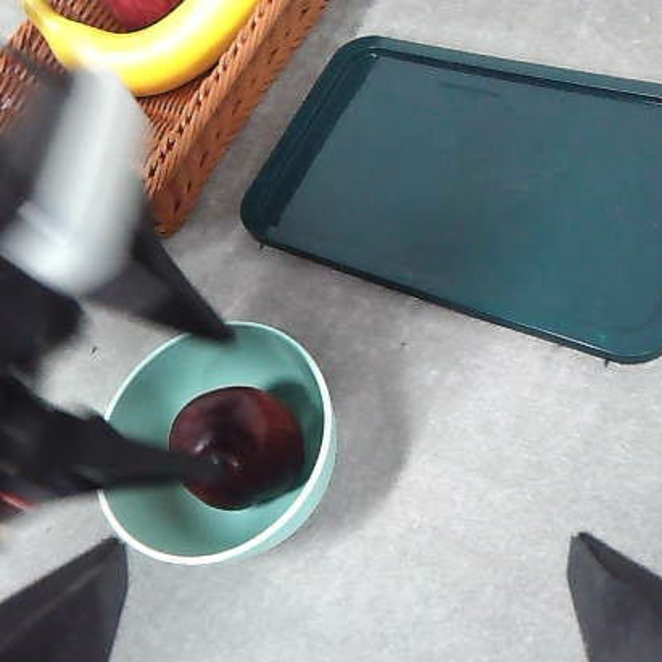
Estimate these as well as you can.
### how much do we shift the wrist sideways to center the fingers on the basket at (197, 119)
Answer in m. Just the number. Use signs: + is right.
-0.087

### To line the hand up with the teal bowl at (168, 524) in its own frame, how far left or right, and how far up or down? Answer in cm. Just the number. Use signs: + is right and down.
-8.6, 11.5

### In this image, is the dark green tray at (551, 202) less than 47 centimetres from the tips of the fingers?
yes

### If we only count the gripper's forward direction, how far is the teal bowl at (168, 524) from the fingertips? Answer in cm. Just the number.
19.4

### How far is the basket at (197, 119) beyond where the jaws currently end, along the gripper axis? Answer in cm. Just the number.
34.4

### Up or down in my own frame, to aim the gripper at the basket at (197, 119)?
up

